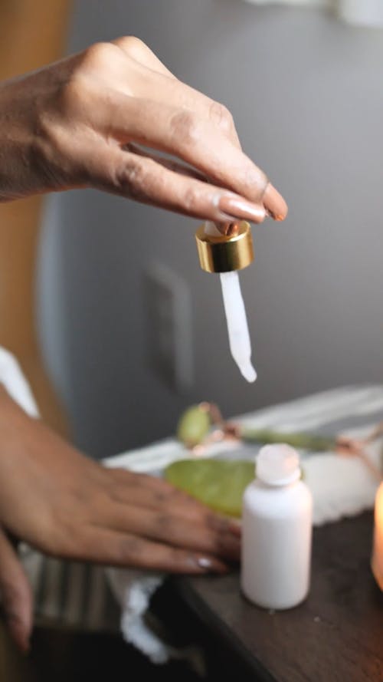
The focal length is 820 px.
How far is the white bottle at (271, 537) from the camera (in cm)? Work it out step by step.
Opposite edges: (278, 443), (276, 609)
Real size ≈ 11.3 cm
Size in pixels = √((278 − 276)² + (609 − 443)²) = 166 px
Depth = focal length × real size ÷ size in pixels = 820 × 11.3 ÷ 166 = 55.8 cm
